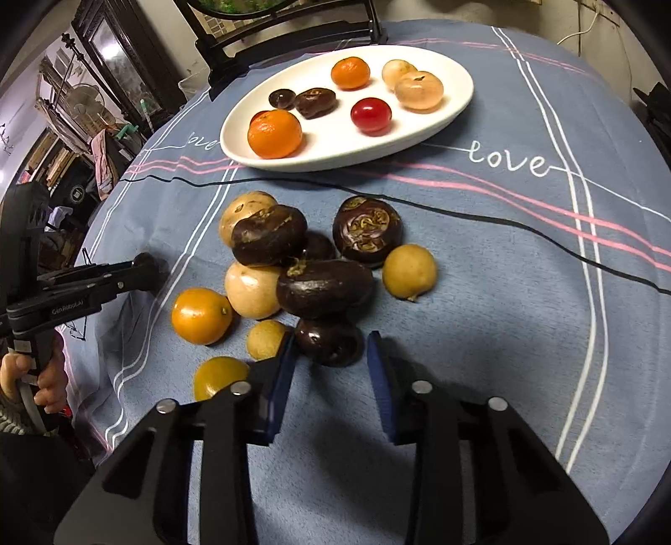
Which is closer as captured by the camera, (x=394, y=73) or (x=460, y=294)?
(x=460, y=294)

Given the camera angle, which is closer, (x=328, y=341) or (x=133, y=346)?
(x=328, y=341)

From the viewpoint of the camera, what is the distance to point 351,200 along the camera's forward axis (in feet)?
0.49

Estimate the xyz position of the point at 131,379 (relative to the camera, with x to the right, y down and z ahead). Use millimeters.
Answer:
(-179, 94, 163)

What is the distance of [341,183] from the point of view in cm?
18.2

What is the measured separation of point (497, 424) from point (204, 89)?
0.72 m

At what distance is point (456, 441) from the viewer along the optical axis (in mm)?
52

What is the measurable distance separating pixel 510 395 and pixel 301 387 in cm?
10.8

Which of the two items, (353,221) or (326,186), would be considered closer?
(353,221)

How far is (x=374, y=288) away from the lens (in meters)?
0.14

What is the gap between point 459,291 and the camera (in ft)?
0.41

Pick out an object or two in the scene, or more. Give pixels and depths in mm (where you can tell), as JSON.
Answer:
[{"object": "table", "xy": [503, 293], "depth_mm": 114}, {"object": "plate", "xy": [456, 100]}]

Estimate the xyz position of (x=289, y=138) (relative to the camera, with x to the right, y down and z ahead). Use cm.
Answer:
(-3.5, -10.9, 18.5)

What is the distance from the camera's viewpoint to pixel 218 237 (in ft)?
0.67

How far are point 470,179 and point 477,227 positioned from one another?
3.9 centimetres

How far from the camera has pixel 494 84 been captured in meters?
0.18

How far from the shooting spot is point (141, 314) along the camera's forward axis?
19.4cm

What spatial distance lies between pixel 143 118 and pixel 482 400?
2.05m
